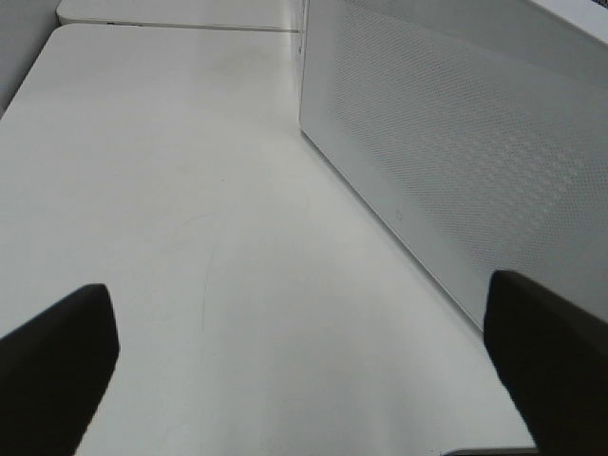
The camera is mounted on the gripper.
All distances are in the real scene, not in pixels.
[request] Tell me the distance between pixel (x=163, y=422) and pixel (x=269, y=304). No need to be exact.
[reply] About 118 mm.
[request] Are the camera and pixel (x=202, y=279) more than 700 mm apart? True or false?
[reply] False
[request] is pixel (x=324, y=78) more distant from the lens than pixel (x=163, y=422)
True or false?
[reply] True
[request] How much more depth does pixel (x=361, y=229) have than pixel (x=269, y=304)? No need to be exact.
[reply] Something like 60 mm.
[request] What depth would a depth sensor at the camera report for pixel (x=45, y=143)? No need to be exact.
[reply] The depth is 518 mm.
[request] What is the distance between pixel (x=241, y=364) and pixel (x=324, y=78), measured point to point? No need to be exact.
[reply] Around 278 mm, point to point.
